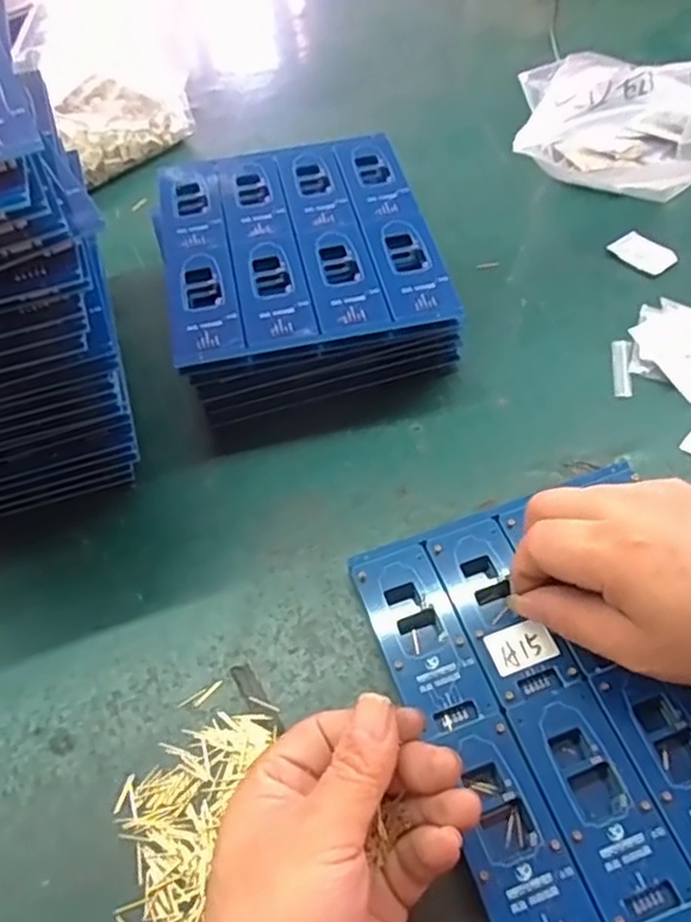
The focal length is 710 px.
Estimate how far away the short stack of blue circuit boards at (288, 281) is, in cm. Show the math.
Edge pixels: (172, 355), (456, 288)
Actual size ≈ 19.1 cm
Size in the image = sqrt((456 - 172)^2 + (355 - 288)^2) = 292 px
Distance = focal length * actual size / size in the image = 710 * 19.1 / 292 = 46.4 cm
